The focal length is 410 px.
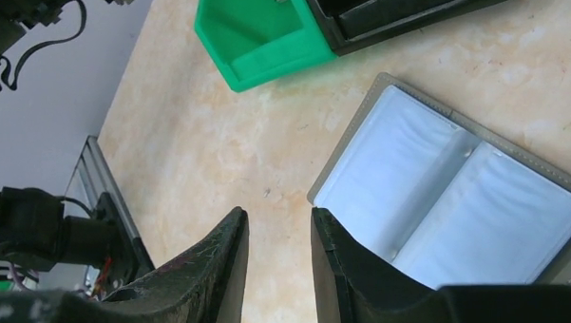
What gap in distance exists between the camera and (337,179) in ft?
0.888

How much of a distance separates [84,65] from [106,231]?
1.123 ft

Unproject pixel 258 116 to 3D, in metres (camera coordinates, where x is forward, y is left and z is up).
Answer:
(0.390, 0.025, 0.043)

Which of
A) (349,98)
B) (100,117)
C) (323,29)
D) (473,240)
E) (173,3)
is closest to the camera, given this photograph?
(473,240)

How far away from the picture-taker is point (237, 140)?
1.341 feet

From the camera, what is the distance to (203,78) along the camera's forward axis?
0.496 m

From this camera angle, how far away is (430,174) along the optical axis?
0.749ft

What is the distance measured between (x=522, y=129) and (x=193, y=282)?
19.4 centimetres

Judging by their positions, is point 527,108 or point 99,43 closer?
point 527,108

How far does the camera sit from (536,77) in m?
0.210

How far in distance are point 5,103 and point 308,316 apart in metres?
0.679

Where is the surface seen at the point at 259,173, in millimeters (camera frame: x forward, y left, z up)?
(369, 23, -11)

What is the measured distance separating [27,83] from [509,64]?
2.461 feet

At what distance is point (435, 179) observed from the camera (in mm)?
227

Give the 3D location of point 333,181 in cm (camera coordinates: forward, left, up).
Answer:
(27.3, -3.2, -1.4)

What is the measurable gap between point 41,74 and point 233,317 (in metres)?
0.752

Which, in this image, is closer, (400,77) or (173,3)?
(400,77)

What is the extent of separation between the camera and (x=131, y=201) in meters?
0.575

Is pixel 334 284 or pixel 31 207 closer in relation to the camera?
pixel 334 284

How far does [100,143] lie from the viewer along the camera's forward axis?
2.461ft

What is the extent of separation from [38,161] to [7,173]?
0.177 ft

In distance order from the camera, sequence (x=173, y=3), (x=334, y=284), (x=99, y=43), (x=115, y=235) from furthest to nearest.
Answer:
(x=99, y=43) > (x=173, y=3) > (x=115, y=235) > (x=334, y=284)

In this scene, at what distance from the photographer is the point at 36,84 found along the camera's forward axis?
713mm
